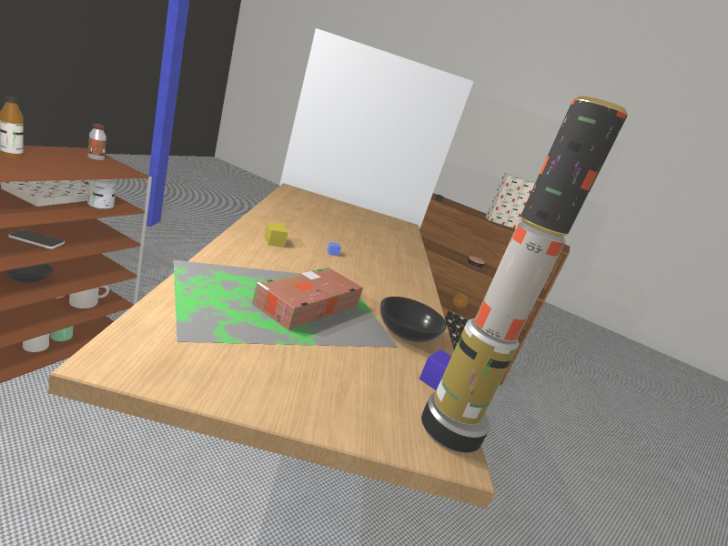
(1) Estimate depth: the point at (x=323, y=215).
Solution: around 134.6 centimetres
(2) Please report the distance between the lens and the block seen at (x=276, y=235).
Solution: around 98.3 centimetres
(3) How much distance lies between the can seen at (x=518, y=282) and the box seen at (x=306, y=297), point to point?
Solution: around 36.0 centimetres
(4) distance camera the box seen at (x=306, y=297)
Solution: around 71.9 centimetres
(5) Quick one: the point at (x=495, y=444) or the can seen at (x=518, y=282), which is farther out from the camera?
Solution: the point at (x=495, y=444)
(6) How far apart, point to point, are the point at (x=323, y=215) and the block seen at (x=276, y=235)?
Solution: around 38.1 centimetres
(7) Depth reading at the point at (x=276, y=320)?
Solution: around 70.1 centimetres
